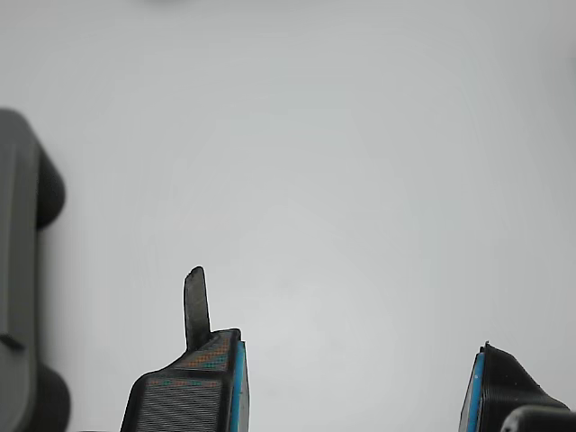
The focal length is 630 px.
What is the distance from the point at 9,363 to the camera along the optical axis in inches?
8.97

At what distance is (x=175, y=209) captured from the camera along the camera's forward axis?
0.316 meters

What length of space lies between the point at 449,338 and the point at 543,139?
13.5 centimetres

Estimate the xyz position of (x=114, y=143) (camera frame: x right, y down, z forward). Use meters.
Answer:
(-0.104, -0.049, 0.335)

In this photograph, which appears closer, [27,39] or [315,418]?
[315,418]

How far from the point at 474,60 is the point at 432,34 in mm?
32

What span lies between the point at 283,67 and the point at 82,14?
0.506 ft

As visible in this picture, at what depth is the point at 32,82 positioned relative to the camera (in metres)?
0.358

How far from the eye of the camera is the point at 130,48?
1.199 feet

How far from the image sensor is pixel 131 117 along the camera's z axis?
1.121 ft

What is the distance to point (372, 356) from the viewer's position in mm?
283

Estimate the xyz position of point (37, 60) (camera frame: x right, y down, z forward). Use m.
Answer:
(-0.175, -0.114, 0.366)

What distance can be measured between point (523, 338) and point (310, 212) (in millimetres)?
126

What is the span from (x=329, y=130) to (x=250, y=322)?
0.114 m

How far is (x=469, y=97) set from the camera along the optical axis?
345 mm

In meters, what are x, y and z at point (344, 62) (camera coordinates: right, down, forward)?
(0.027, -0.099, 0.356)

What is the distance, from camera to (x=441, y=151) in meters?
0.329

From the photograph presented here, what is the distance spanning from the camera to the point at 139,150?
332 millimetres

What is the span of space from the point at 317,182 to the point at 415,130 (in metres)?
0.064
